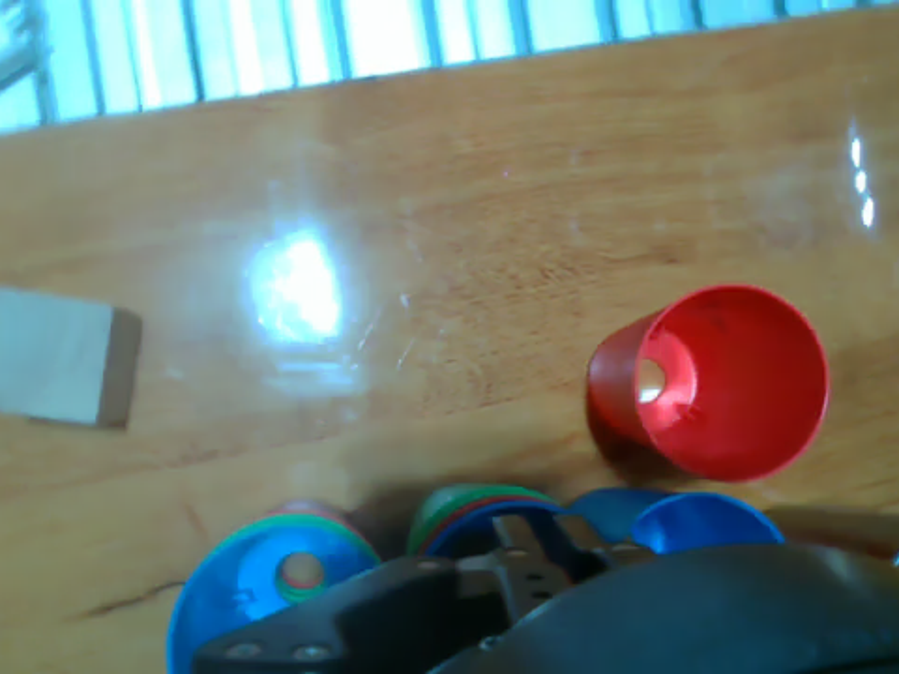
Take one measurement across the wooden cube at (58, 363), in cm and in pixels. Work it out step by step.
Actual size: about 5.0 cm
Endpoints: (50, 420), (69, 298)
Size in the image = sqrt((69 - 50)^2 + (420 - 298)^2) = 123 px
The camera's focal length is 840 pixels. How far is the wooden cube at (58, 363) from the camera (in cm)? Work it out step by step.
Depth = focal length * actual size / size in the image = 840 * 5.0 / 123 = 34.1 cm
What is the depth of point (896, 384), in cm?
42.5
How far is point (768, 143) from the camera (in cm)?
42.6
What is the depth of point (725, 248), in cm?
42.1
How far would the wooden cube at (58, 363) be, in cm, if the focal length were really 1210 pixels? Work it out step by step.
Depth = focal length * actual size / size in the image = 1210 * 5.0 / 123 = 49.2 cm
